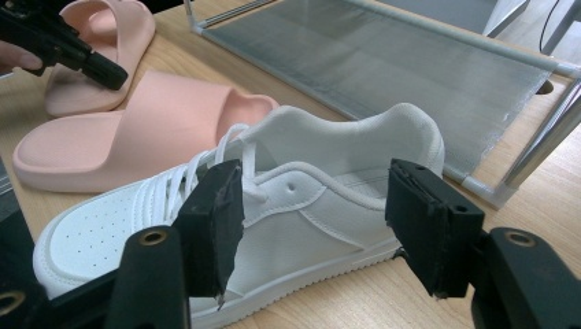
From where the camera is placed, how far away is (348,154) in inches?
9.06

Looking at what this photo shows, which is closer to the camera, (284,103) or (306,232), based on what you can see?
(306,232)

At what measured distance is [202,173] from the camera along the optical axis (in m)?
0.190

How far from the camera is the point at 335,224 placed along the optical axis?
166 mm

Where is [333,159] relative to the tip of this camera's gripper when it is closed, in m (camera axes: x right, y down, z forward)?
(0.025, -0.010, 0.118)

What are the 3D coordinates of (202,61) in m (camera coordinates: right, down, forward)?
(-0.125, -0.147, 0.424)

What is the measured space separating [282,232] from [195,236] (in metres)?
0.098

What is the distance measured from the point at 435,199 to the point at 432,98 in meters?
0.314

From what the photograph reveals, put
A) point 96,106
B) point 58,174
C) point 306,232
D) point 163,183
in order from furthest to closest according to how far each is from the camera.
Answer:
point 96,106
point 58,174
point 163,183
point 306,232

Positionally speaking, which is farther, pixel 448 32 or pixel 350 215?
pixel 448 32

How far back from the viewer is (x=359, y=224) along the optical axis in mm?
172

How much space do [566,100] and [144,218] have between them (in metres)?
0.441

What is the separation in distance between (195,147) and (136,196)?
0.231 feet

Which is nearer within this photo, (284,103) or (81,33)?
(284,103)

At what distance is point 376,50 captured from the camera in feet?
1.388

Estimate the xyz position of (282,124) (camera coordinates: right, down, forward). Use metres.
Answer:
(-0.004, -0.025, 0.186)

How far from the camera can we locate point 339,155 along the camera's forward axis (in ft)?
0.751

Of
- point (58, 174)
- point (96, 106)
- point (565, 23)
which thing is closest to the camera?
point (58, 174)

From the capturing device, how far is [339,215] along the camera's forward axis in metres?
0.164

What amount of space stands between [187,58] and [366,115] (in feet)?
0.893

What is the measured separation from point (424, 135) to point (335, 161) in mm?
72

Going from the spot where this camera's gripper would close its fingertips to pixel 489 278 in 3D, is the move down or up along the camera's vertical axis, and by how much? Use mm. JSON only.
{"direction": "down", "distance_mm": 19}

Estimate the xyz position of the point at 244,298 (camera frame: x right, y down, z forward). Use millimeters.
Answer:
(-28, 83, 183)

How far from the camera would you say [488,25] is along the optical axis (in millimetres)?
1495

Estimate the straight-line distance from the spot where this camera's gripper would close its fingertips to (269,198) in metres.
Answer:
0.050

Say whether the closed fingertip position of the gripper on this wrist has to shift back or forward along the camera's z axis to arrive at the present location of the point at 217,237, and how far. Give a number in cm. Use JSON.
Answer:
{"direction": "back", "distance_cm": 3.9}

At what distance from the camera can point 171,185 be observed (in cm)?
18.6
